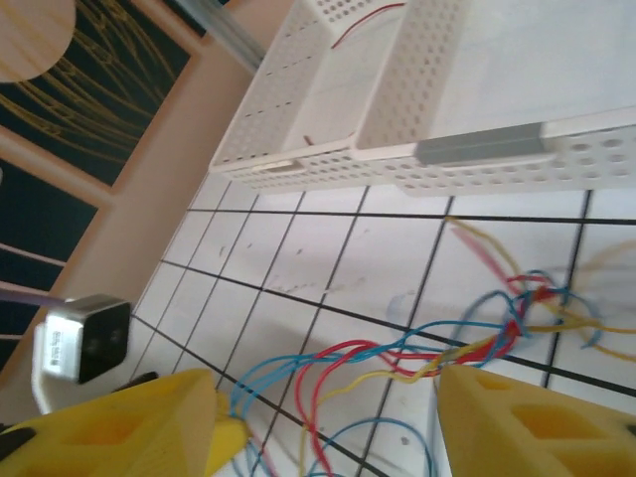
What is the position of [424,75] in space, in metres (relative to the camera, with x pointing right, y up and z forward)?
(0.103, 0.161, 0.375)

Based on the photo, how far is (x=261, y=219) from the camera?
51.9cm

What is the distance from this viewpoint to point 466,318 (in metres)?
0.276

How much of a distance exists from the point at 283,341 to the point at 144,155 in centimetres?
50.9

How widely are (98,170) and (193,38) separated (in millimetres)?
325

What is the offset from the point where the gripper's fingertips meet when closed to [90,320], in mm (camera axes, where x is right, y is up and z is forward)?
(-128, -9, 123)

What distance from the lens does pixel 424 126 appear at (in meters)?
0.376

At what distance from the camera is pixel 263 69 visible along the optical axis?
0.551 meters

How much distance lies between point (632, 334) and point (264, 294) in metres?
0.325

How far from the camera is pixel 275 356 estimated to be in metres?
0.383

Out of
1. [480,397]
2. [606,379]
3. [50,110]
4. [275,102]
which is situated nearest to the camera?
[480,397]

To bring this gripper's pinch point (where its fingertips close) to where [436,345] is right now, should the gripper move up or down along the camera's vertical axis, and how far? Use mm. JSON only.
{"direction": "down", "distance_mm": 39}

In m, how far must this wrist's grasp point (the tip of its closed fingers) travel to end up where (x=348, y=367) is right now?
0.241

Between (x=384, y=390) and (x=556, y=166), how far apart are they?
0.193 meters

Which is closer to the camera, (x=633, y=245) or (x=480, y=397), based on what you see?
(x=480, y=397)

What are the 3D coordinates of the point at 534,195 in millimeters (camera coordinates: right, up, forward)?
(158, 35, 285)

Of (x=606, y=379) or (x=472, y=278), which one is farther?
(x=472, y=278)

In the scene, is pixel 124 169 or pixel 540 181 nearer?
pixel 540 181

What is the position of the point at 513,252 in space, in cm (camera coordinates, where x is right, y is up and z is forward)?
(13.8, -0.7, 27.6)

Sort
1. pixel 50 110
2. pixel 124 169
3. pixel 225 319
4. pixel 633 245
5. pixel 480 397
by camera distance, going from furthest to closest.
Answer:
pixel 124 169, pixel 50 110, pixel 225 319, pixel 633 245, pixel 480 397

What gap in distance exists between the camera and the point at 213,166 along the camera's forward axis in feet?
1.627

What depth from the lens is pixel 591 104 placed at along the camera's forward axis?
28.5cm

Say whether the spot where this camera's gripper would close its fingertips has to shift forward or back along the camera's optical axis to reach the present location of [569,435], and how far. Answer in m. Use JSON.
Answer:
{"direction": "back", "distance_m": 0.027}

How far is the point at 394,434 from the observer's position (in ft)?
0.892

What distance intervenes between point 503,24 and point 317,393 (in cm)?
39.1

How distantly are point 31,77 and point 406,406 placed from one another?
0.708 metres

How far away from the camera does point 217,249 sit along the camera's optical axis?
56.0cm
